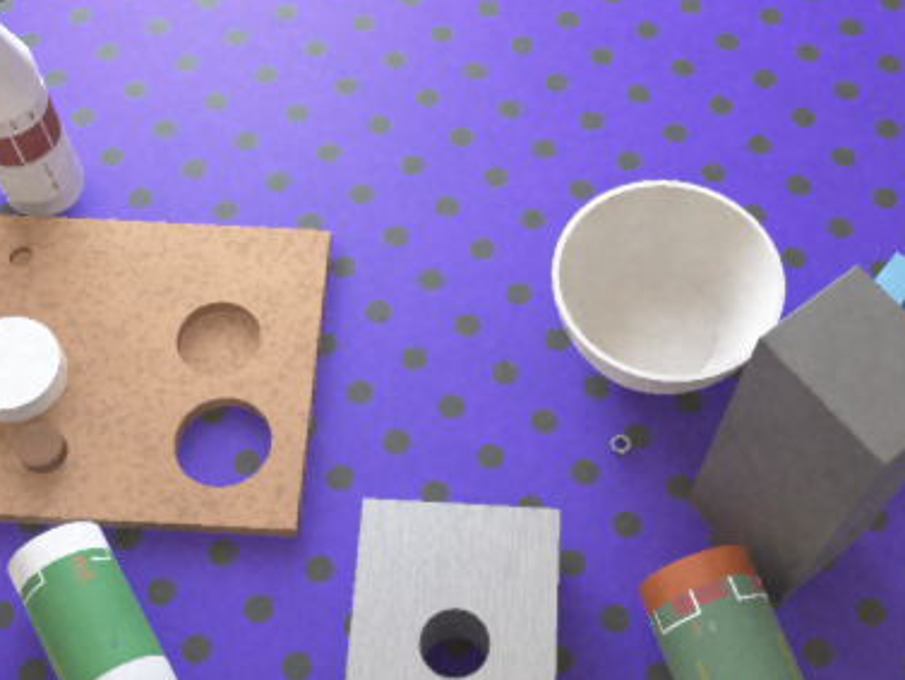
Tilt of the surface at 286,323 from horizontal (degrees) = 0
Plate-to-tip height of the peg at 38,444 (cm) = 1.1
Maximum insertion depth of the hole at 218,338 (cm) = 1.0
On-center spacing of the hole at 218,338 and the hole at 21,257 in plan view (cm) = 12.5
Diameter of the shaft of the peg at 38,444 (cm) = 2.4
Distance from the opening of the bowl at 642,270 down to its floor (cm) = 5.5
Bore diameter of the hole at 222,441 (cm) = 5.1
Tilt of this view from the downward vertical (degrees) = 28
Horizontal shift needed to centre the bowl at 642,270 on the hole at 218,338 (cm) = 23.7
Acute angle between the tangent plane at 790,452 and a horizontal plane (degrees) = 90
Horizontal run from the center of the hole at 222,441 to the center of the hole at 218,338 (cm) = 6.1
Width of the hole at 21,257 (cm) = 1.3
